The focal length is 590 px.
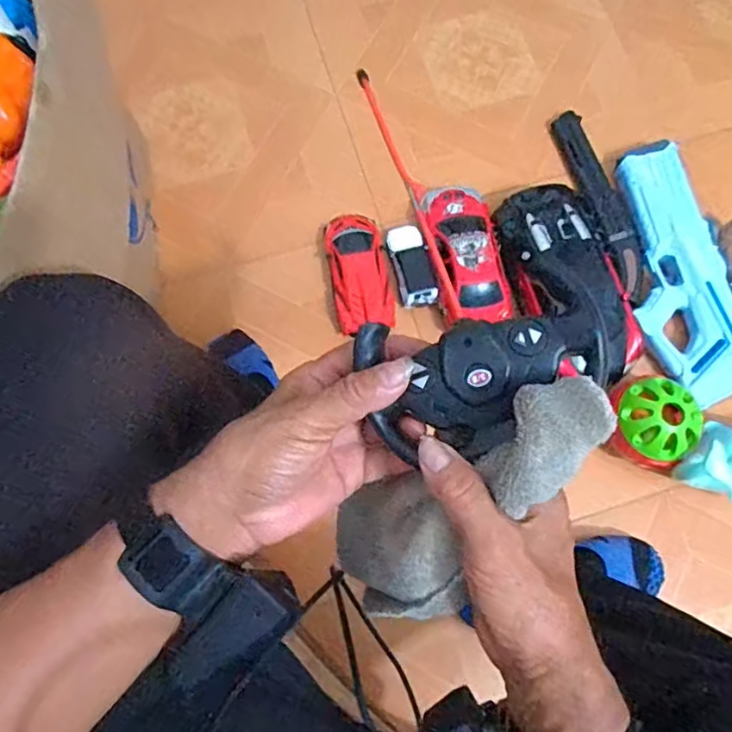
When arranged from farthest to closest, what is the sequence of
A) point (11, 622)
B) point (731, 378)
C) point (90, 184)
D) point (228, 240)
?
point (228, 240) > point (731, 378) > point (90, 184) > point (11, 622)

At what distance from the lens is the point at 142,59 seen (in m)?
0.97

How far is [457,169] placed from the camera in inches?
36.51

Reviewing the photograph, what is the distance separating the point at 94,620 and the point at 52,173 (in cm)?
36.5

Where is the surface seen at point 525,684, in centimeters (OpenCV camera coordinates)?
(7.9, 15.8, 29.6)

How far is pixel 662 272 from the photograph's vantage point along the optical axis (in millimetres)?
856

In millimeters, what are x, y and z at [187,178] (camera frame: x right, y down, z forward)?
(-280, -294, 932)

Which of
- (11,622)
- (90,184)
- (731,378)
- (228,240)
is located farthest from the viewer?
(228,240)

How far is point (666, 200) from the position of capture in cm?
86.2

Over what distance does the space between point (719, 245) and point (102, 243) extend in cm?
82.9

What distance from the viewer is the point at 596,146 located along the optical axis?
37.75 inches

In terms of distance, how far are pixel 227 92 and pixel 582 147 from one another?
0.58 m

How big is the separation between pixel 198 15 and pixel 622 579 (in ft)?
3.53

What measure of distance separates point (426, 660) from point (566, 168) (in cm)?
74.1

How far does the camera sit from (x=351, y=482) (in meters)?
0.36

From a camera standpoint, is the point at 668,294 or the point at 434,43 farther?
the point at 434,43

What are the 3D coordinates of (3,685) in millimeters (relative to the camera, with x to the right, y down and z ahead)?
(-175, 154, 290)

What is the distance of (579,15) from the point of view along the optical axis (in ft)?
3.33

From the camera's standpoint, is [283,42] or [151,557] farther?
[283,42]

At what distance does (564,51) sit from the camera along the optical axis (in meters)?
0.99

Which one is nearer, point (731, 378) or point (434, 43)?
point (731, 378)

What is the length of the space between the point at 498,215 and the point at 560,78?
12.14 inches

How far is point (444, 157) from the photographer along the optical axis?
36.87 inches
